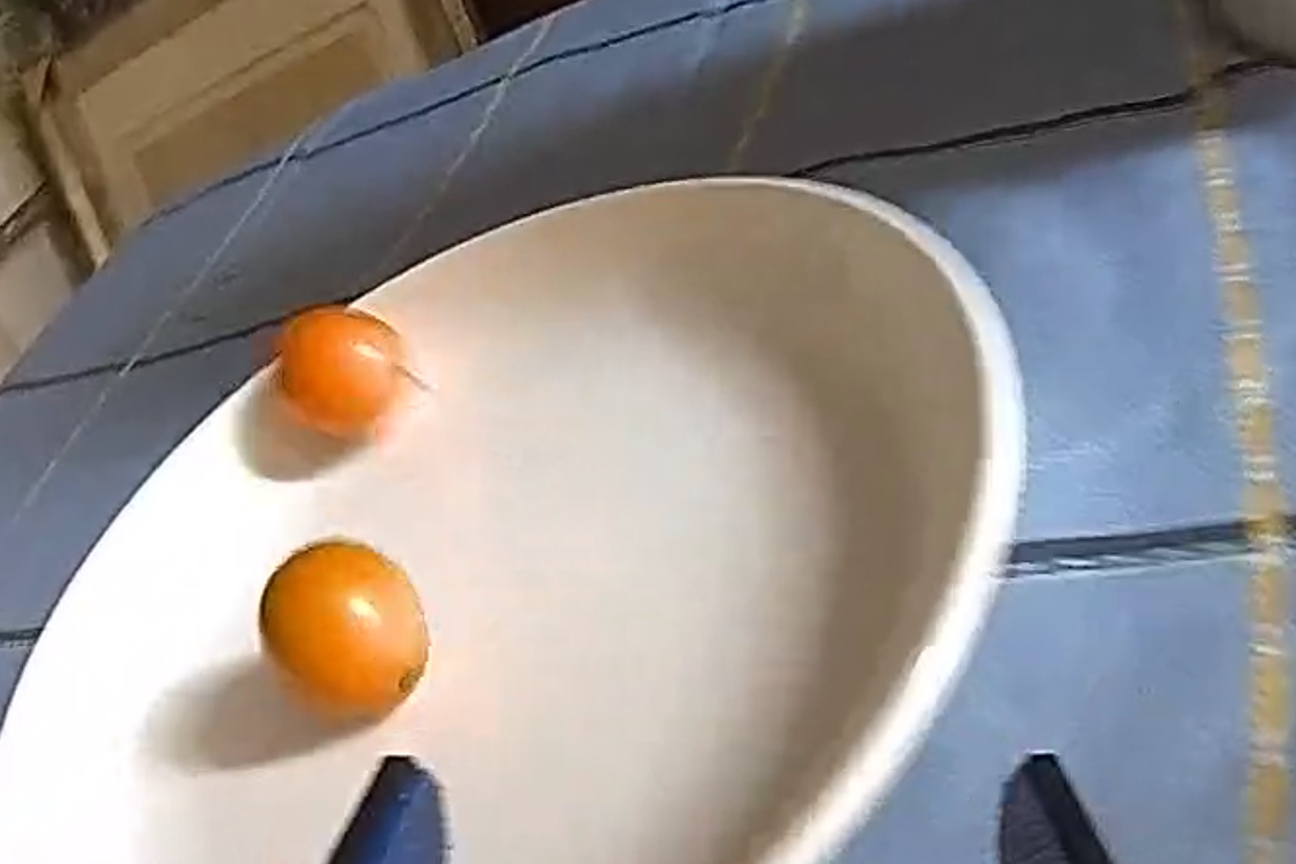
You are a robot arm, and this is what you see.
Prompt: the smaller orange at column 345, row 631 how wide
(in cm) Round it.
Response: Approx. 4 cm

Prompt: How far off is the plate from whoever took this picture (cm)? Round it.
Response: Approx. 27 cm

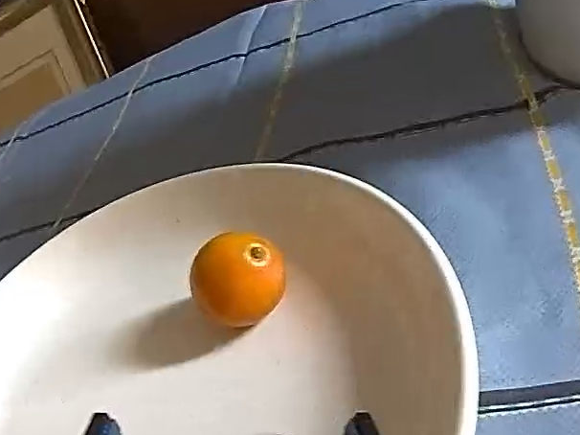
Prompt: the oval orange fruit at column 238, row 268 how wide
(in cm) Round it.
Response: Approx. 4 cm

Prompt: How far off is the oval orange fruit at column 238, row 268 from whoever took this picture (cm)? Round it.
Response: Approx. 22 cm

